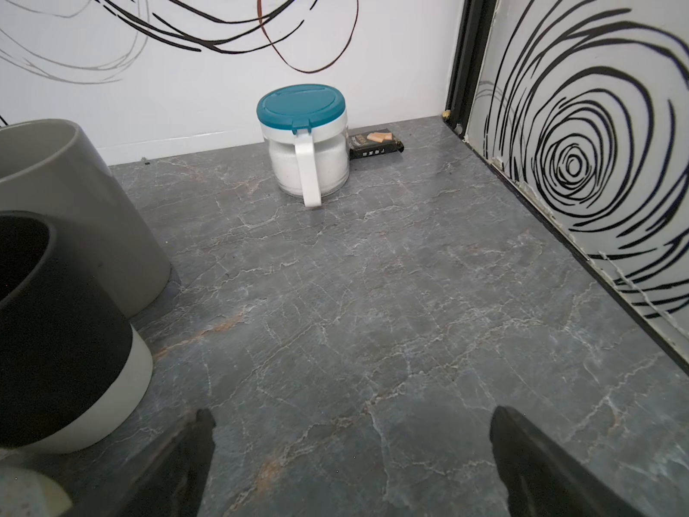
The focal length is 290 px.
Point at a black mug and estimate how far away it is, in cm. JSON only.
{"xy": [50, 361], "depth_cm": 12.6}
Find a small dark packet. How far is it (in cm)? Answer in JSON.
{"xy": [372, 142], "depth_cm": 35.4}
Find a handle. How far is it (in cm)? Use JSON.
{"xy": [306, 153], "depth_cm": 24.5}
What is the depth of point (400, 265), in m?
0.244
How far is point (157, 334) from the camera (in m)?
0.213
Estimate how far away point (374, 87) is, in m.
0.424
